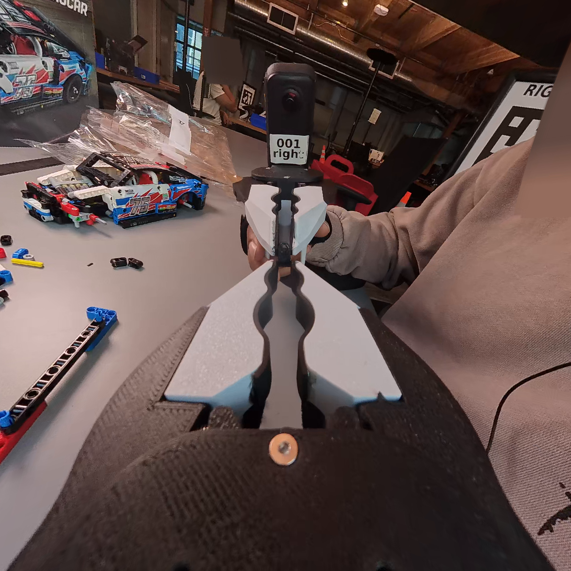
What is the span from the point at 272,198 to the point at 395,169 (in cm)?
126.9

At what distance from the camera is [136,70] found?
2.82 metres

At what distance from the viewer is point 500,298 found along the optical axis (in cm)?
20.0

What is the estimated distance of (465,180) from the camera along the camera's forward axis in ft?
1.03

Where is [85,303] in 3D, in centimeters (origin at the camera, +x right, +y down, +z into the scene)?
(-18.5, 1.6, 22.1)

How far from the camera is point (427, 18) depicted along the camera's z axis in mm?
3993

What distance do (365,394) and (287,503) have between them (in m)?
0.03

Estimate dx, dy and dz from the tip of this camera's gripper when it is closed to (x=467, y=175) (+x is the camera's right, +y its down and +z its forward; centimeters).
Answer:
(24.1, -13.1, 16.4)

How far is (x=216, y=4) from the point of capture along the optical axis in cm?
486.3

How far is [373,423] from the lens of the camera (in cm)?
5.9

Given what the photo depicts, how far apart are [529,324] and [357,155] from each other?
5.11 metres

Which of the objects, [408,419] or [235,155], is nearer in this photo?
[408,419]

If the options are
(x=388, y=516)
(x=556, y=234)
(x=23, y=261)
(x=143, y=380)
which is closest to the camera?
(x=388, y=516)

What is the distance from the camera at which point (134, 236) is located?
329mm

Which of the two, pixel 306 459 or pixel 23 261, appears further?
pixel 23 261

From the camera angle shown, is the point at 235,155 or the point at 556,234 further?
the point at 235,155

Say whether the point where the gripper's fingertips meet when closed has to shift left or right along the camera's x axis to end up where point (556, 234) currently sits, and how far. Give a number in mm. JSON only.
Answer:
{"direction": "right", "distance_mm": 217}

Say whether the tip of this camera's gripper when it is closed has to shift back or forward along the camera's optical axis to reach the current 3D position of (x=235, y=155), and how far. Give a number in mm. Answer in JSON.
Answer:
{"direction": "forward", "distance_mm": 797}

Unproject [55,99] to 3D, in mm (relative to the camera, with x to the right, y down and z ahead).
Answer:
(-437, -354, 456)

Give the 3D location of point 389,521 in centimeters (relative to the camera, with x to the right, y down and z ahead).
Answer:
(1.8, 4.0, 4.1)

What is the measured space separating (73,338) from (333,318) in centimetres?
21.6

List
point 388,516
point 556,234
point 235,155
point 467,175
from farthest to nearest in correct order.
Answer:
1. point 235,155
2. point 467,175
3. point 556,234
4. point 388,516

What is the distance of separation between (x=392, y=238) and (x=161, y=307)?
0.34 m

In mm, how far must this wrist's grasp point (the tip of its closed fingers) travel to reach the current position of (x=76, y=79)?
647

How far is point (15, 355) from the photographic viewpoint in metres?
0.17

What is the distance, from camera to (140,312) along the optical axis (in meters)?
0.23

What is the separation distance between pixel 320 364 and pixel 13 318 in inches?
10.07
